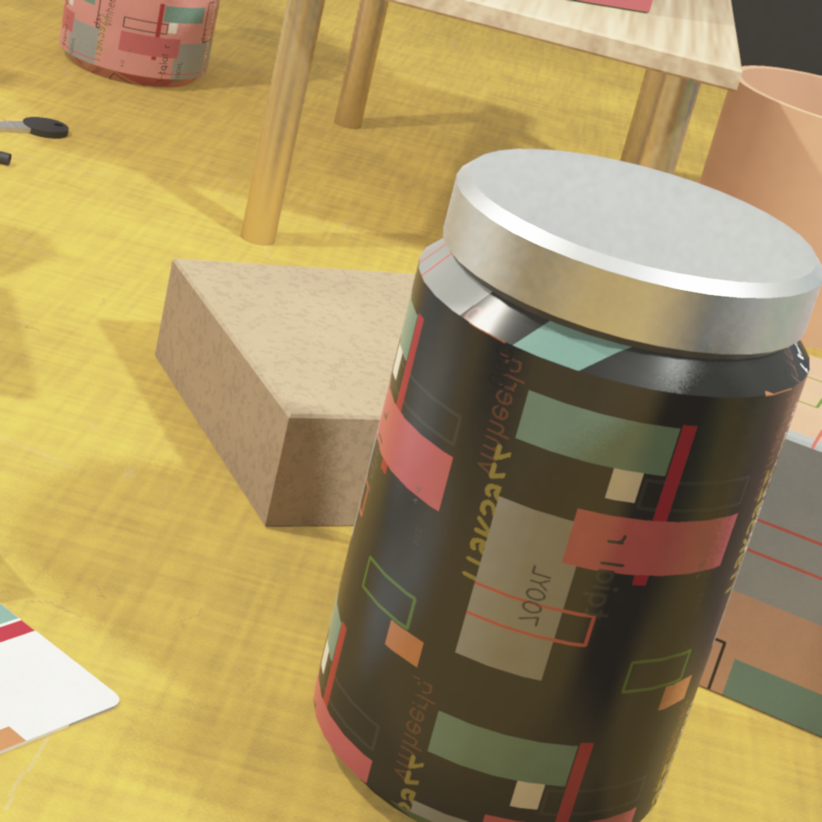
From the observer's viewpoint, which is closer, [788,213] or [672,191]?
[672,191]

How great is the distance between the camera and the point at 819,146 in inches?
25.71

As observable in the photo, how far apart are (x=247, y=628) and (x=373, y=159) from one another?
41.0 cm

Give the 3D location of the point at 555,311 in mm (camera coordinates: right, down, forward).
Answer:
(25, -17, 307)

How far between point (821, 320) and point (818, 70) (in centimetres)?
49.9

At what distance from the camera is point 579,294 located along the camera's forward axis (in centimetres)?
30.4

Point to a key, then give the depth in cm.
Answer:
(37,127), 70.3 cm

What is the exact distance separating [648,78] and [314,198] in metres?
0.180

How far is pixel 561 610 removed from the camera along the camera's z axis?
12.75 inches

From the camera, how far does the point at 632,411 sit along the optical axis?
1.008 feet

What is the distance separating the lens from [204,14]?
80.2cm

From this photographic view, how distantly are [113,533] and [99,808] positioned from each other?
107mm

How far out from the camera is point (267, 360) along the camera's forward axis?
1.529 feet

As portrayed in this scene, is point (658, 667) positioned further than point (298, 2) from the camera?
No

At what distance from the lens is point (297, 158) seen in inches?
29.81

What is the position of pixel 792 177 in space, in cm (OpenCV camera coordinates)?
(14.4, -8.8, 66.0)

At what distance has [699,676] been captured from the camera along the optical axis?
0.355 meters

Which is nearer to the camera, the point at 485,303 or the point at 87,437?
the point at 485,303
